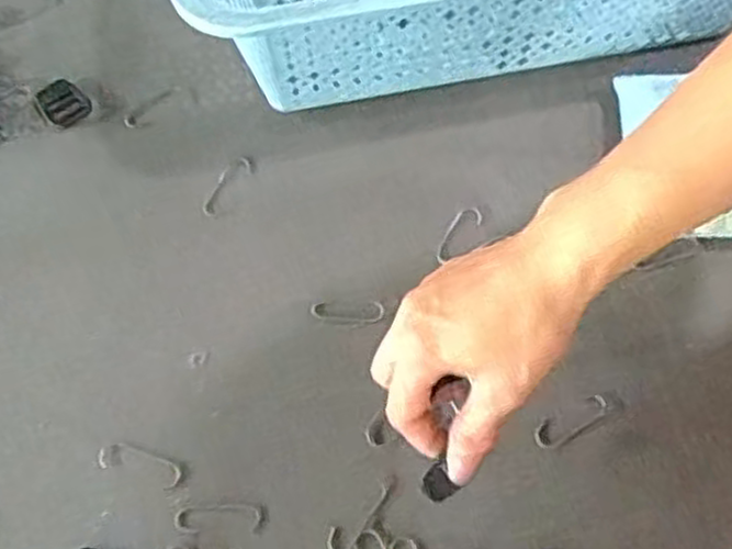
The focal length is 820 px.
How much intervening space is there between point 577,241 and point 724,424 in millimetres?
177

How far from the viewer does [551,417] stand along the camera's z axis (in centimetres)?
43.7

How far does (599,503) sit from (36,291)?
34.2 centimetres

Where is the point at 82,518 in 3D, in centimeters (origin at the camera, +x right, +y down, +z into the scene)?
(-14.8, 12.8, 42.9)

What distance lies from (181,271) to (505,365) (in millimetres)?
229

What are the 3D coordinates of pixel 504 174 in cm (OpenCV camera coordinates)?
(8.5, -6.2, 50.2)

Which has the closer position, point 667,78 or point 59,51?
point 667,78

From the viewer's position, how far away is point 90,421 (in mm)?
454

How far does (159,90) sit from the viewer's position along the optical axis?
554 mm

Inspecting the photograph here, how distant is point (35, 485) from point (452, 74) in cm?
34.9

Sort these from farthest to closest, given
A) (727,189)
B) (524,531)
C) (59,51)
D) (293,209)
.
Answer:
1. (59,51)
2. (293,209)
3. (524,531)
4. (727,189)

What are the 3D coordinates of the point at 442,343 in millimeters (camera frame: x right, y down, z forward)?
(33, 30, 352)

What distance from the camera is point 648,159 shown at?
1.043 ft

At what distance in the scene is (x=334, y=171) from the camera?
0.517 metres

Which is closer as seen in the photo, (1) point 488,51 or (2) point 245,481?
(2) point 245,481

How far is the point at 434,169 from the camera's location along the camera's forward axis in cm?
51.0

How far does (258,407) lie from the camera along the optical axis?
0.454 metres

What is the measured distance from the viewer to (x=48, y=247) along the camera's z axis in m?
0.502

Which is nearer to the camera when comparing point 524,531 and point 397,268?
point 524,531

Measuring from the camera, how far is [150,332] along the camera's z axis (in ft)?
1.561

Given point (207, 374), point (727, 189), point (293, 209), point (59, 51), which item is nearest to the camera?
point (727, 189)

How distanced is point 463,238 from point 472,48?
0.118m

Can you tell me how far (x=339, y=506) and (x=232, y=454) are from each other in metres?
0.065
